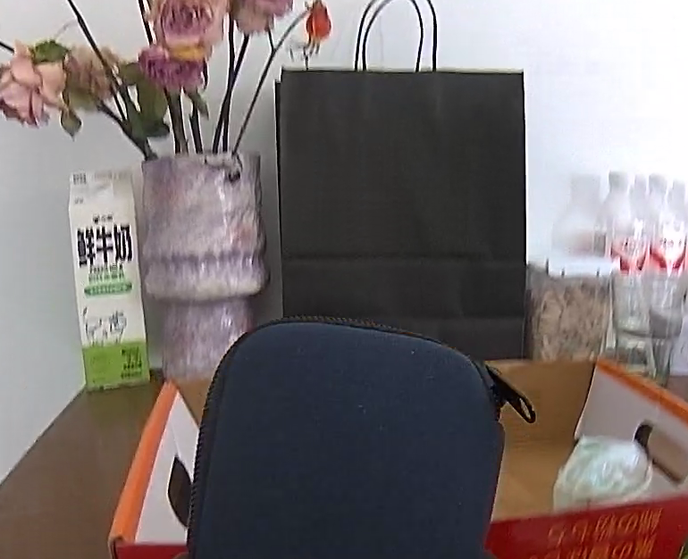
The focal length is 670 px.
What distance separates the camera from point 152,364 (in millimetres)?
736

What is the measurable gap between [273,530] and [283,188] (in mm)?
561

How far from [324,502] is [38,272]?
0.73 metres

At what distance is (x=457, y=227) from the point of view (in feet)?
2.22

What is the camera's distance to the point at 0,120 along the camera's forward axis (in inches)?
28.64

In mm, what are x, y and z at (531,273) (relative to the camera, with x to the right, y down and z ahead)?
(200, -10, 698)

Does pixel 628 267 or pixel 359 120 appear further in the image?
pixel 628 267

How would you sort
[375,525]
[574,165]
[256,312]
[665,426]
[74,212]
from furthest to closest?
[574,165]
[256,312]
[74,212]
[665,426]
[375,525]

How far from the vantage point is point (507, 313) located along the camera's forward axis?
687mm

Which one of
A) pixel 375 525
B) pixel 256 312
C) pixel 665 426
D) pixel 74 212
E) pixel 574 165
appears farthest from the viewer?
pixel 574 165

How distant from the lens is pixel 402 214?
67.6 cm

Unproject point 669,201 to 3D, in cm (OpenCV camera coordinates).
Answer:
(41.1, -11.3, 77.8)

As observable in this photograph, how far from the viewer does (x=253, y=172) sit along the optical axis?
67.7cm

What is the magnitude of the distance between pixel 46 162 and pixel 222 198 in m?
0.26

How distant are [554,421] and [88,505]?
0.35m

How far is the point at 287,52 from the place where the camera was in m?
0.73

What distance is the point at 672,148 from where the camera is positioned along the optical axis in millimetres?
794

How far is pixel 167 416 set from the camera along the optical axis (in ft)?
1.31

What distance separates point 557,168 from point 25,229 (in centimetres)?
65.0

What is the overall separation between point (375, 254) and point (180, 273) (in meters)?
0.20

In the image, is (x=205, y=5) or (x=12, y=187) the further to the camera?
(x=12, y=187)

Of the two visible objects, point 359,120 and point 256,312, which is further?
point 256,312

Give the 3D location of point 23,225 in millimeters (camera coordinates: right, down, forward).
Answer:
(-387, -78, 749)
